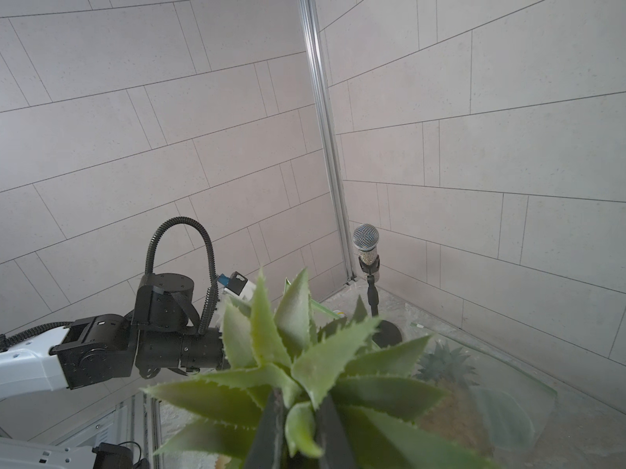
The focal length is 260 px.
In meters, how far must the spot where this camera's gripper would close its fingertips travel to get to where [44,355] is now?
0.377

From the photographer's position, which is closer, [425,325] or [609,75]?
[609,75]

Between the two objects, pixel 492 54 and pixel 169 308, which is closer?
pixel 169 308

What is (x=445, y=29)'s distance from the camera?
1.560ft

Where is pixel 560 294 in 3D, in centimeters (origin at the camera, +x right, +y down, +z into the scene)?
(42.2, 9.7, 47.4)

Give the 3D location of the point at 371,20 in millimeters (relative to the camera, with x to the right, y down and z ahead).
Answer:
(119, -413, 579)

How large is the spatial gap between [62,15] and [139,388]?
819 millimetres

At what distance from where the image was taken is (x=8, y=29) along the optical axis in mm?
458

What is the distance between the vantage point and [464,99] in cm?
49.2

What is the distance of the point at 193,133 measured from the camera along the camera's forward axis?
648mm

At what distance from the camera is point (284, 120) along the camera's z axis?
764 mm

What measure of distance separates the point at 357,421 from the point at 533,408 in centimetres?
59.7

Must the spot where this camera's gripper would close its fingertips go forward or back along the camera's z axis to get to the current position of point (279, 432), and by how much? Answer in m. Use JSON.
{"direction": "back", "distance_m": 0.024}

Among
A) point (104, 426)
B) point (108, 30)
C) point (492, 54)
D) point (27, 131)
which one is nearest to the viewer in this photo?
point (492, 54)

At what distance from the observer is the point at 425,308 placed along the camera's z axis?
0.760 meters

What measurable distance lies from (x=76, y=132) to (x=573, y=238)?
3.045 feet

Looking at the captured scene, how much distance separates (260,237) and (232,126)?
0.988 ft

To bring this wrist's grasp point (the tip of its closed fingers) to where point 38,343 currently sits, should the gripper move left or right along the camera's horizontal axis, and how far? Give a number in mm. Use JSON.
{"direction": "left", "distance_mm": 338}

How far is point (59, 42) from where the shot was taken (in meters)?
0.495

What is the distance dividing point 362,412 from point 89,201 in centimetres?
71.5

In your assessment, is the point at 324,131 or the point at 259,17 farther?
the point at 324,131

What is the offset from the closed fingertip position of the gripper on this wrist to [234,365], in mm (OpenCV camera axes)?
(-26, -7, 8)

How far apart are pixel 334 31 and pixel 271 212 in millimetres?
458

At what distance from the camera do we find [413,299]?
2.599ft

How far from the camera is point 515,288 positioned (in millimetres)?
535

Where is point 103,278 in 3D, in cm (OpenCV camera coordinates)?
(-50.9, 10.0, 60.1)

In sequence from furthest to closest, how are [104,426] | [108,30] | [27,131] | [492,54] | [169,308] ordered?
[104,426] > [108,30] > [27,131] > [492,54] > [169,308]
